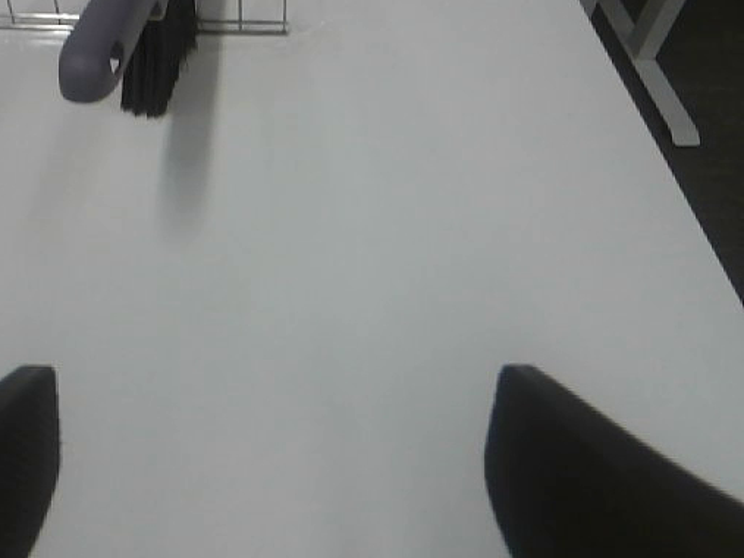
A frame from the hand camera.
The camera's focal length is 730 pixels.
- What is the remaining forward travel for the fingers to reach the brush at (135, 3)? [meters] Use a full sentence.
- Along the gripper's pointing direction, the brush at (135, 3) lies ahead of the fingertips by 0.328 meters.
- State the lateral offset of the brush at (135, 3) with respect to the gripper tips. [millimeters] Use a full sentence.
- Relative to the jaws, the side-to-side position of the brush at (135, 3) is 70 millimeters to the left.
